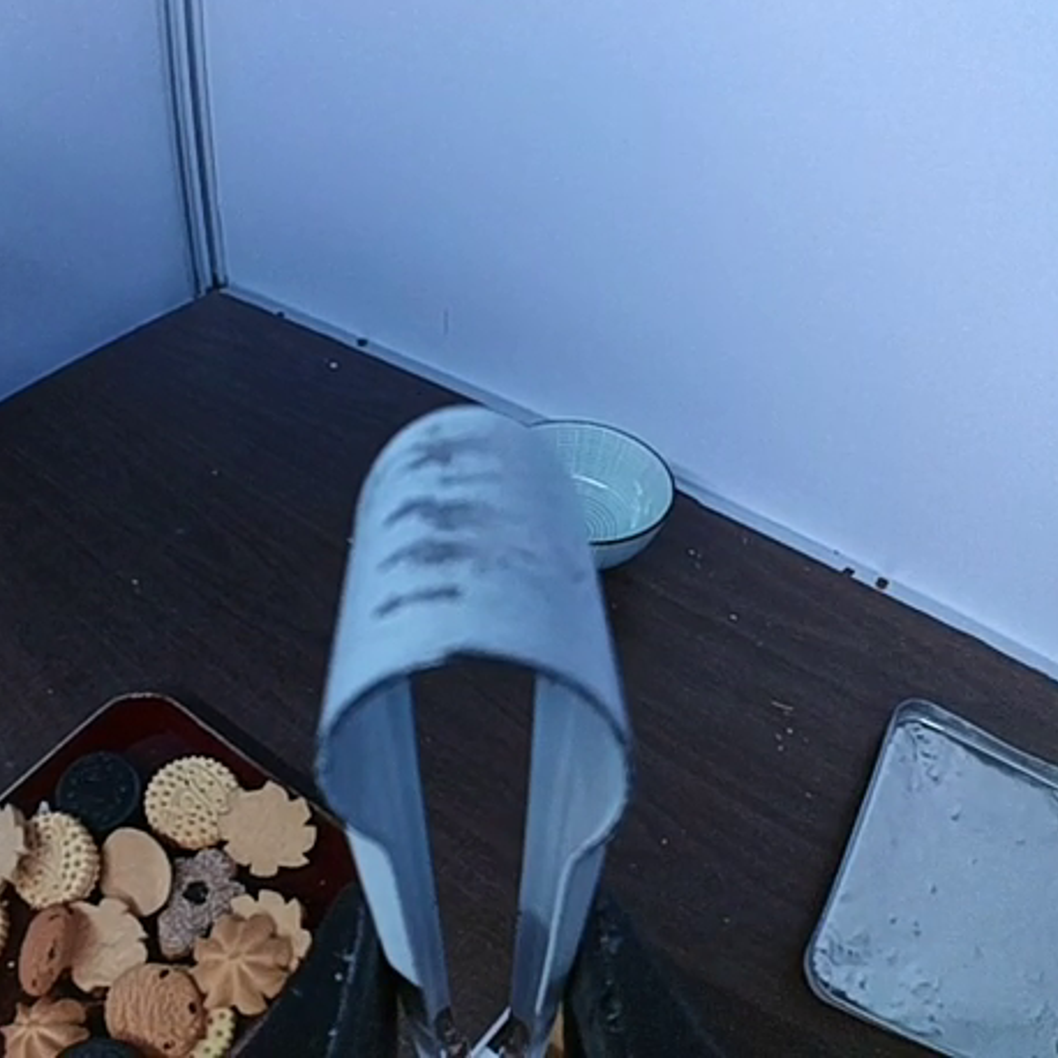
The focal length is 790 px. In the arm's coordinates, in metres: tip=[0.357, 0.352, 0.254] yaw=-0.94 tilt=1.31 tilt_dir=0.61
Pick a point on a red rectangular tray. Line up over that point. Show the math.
Red rectangular tray: pixel (146, 728)
Going straight down, the gripper lands at: (482, 918)
Offset right in the image ~ -0.157 m
Offset up in the image ~ 0.175 m
Image right, in the arm's axes = (cos(yaw), sin(yaw)) = (cos(-0.94), sin(-0.94)) = (0.590, -0.808)
Image up, in the arm's axes = (-sin(yaw), cos(yaw)) = (0.808, 0.590)
Move = offset right * image right + offset up * image up = -0.157 * (0.590, -0.808) + 0.175 * (0.808, 0.590) = (0.049, 0.230) m
New position = tip + move = (0.357, 0.352) + (0.049, 0.230) = (0.406, 0.582) m
Distance to move = sqrt(0.049**2 + 0.230**2) = 0.235 m
Lined up already (within 0.02 m)? 0.235 >= 0.02, so no
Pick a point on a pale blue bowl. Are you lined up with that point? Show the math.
Pale blue bowl: pixel (620, 474)
Going straight down, the gripper lands at: (482, 918)
Offset right in the image ~ 0.099 m
Offset up in the image ~ 0.347 m
Image right, in the arm's axes = (cos(yaw), sin(yaw)) = (cos(-0.94), sin(-0.94)) = (0.590, -0.808)
Image up, in the arm's axes = (-sin(yaw), cos(yaw)) = (0.808, 0.590)
Move = offset right * image right + offset up * image up = 0.099 * (0.590, -0.808) + 0.347 * (0.808, 0.590) = (0.339, 0.125) m
New position = tip + move = (0.357, 0.352) + (0.339, 0.125) = (0.696, 0.477) m
Distance to move = sqrt(0.339**2 + 0.125**2) = 0.361 m
Lined up (within 0.02 m)? 0.361 >= 0.02, so no
